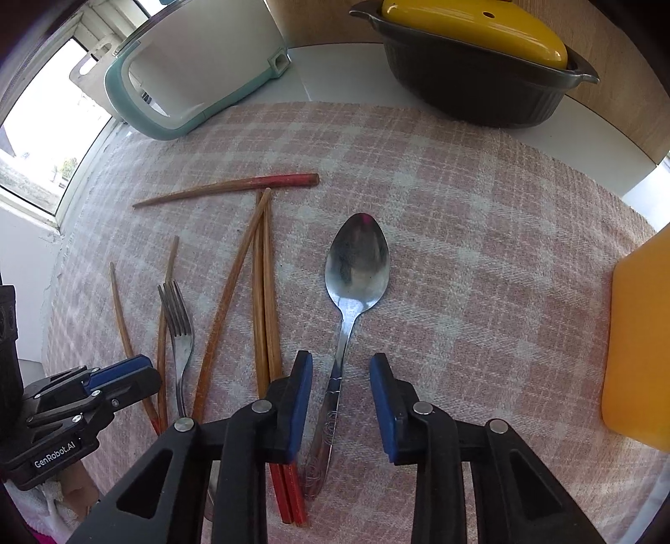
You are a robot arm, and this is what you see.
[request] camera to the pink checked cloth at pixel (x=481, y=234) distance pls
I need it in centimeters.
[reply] 12.6 cm
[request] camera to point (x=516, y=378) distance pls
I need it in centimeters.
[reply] 10.6 cm
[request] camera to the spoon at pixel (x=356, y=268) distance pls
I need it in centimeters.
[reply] 13.1 cm
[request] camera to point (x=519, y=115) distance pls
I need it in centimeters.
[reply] 11.2 cm
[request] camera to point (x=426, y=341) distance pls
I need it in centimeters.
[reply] 12.2 cm
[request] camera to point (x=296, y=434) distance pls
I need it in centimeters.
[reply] 7.5 cm
